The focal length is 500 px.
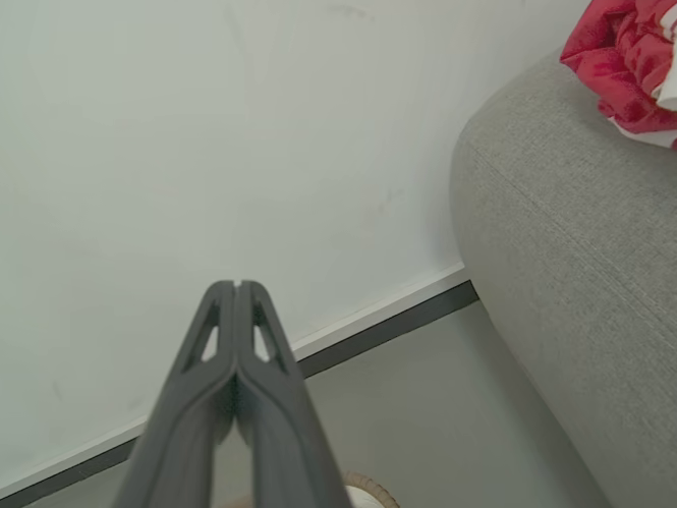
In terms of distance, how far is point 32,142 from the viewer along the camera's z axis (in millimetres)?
518

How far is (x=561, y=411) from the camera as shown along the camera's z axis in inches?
15.09

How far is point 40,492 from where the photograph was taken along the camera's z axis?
824 mm

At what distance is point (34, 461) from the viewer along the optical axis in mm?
796

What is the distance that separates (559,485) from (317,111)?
0.465 metres

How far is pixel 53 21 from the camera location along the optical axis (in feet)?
1.524

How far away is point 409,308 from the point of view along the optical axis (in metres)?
0.730

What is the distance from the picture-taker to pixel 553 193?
343 mm

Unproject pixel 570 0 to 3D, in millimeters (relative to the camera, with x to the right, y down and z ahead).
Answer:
(234, -261, 563)

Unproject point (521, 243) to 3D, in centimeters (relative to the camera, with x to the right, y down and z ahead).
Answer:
(11.9, -0.6, 36.1)

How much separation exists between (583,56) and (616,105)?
51mm

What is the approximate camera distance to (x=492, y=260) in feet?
1.357

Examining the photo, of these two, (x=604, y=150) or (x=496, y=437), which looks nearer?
(x=604, y=150)

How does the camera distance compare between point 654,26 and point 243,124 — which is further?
point 243,124

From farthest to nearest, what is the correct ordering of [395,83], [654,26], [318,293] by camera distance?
[318,293]
[395,83]
[654,26]

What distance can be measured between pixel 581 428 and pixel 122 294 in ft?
1.800

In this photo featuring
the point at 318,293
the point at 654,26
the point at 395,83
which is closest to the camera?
the point at 654,26

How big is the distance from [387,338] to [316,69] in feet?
1.325

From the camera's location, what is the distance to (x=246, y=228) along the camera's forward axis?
63.1cm

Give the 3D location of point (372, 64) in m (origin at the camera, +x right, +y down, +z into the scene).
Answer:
(0.032, -0.204, 0.556)

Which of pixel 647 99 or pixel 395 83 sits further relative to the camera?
pixel 395 83

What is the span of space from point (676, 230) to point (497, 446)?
39.1 centimetres

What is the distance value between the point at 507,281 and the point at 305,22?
32.9cm
